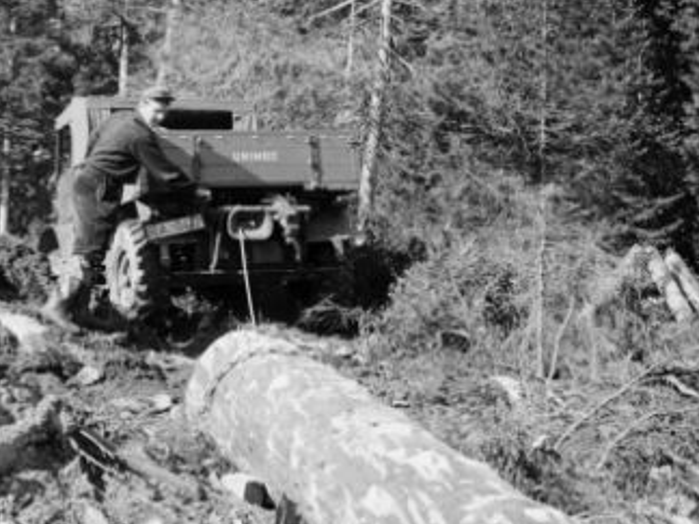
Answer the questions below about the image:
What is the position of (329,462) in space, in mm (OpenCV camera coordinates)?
(-91, 899, 5370)

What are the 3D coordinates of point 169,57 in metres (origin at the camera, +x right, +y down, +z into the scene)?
(-3.46, -3.92, 23.22)

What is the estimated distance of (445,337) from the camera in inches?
390

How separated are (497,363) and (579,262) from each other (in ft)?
5.15

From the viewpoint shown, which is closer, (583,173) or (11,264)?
(11,264)

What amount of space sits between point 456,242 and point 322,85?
7207 millimetres

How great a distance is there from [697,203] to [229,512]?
76.5ft

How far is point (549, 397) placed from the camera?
7679mm

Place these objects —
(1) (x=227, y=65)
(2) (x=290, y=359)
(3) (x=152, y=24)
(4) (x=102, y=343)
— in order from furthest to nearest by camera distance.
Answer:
1. (3) (x=152, y=24)
2. (1) (x=227, y=65)
3. (4) (x=102, y=343)
4. (2) (x=290, y=359)

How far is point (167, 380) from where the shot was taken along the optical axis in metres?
8.34

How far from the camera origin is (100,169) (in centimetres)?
954

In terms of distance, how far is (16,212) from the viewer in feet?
101

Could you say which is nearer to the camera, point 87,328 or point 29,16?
point 87,328

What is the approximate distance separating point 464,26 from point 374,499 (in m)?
16.4

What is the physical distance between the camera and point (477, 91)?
789 inches

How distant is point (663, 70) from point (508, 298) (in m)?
20.5

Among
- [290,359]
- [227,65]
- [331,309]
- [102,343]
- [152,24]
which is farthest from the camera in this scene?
[152,24]

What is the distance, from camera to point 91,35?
102 ft

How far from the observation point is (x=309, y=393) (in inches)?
231

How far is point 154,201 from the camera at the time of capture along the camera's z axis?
9954 mm

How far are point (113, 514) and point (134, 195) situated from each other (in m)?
4.61

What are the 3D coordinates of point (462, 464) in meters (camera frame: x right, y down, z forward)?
(0.47, 0.84, 5.01)

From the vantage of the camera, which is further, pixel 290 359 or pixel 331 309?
pixel 331 309
